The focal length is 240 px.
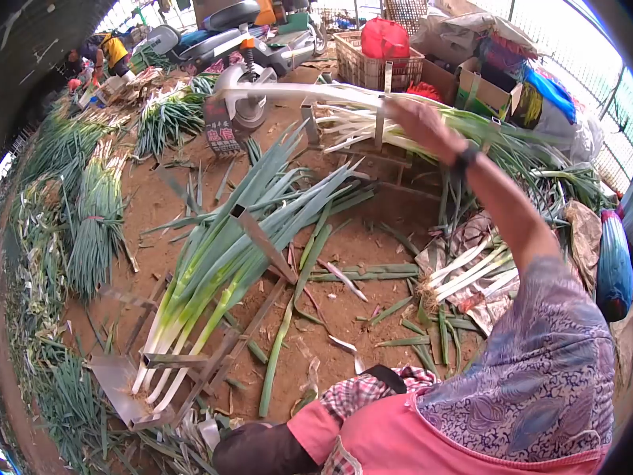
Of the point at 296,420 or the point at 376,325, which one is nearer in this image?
the point at 296,420

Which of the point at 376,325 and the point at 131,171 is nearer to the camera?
the point at 376,325

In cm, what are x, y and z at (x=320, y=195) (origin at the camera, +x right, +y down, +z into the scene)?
(1.3, -12.6, 71.9)

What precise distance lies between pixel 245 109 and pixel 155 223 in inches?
29.32

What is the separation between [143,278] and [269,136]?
0.959 metres

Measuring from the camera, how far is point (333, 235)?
878mm

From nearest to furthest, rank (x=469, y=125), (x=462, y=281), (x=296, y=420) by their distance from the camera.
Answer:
(x=296, y=420) < (x=469, y=125) < (x=462, y=281)

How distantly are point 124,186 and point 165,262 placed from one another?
0.778 meters

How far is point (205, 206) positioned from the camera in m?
0.996

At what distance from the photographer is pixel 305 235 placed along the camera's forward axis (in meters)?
0.879

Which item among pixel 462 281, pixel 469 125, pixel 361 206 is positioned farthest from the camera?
pixel 361 206

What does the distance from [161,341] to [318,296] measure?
527mm

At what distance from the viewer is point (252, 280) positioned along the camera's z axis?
0.637m

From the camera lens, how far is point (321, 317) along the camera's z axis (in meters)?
0.766

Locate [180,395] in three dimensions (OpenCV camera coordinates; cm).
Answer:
(-51.8, 61.0, 68.5)

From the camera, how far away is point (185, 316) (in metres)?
0.568

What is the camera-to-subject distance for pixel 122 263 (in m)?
0.964

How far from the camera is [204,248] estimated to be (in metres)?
0.636

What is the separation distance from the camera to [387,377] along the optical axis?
1.243 ft

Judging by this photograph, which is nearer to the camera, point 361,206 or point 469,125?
point 469,125

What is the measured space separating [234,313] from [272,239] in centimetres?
34.7

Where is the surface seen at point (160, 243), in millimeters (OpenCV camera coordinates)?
(-731, 24, 975)

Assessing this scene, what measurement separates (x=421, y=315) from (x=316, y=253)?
0.422 metres
